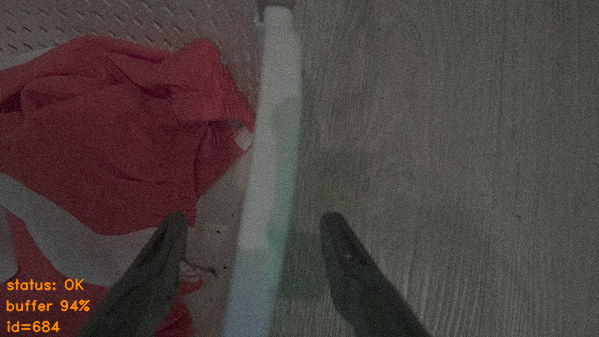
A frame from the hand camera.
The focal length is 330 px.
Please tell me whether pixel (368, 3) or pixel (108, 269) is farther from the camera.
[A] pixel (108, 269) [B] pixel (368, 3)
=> B
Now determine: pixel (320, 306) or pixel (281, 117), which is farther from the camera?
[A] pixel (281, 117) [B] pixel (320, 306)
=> B
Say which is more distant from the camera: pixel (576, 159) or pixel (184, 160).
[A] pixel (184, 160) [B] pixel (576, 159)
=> B
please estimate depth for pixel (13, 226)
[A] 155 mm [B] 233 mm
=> A
